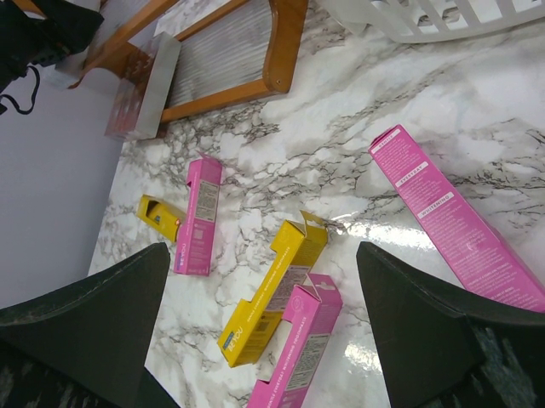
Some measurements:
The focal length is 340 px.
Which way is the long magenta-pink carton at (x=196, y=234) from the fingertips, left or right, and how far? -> 96 mm to the left.
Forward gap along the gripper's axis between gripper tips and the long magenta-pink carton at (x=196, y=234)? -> Around 176 mm.
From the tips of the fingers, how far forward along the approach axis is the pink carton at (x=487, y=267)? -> Around 18 mm.
